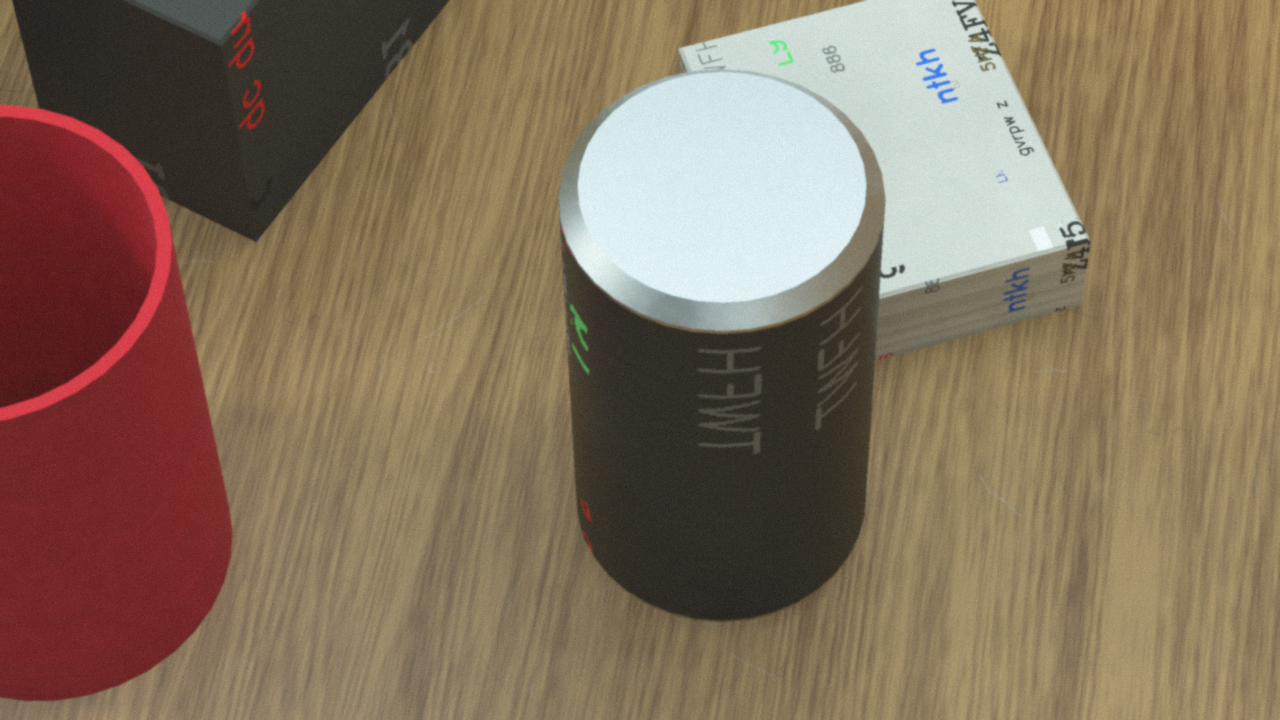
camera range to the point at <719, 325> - 707 millimetres
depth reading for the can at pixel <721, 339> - 710 millimetres
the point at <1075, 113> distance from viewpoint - 886 millimetres
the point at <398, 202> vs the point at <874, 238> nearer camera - The point at <874, 238>
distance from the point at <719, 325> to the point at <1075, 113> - 208 millimetres
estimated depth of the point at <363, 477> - 829 millimetres
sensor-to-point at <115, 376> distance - 716 millimetres
